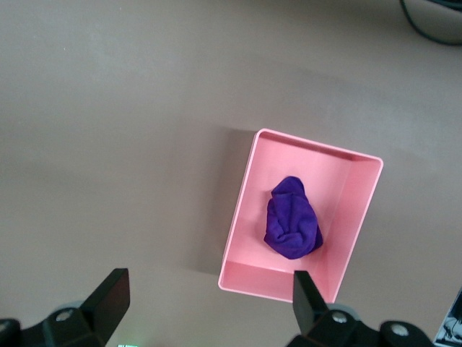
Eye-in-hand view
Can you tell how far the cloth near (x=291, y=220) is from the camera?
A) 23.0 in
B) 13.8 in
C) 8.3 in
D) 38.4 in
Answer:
A) 23.0 in
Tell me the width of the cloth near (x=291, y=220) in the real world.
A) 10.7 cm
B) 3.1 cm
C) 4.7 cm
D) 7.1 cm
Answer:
A) 10.7 cm
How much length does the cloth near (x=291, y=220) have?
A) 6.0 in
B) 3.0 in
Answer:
A) 6.0 in
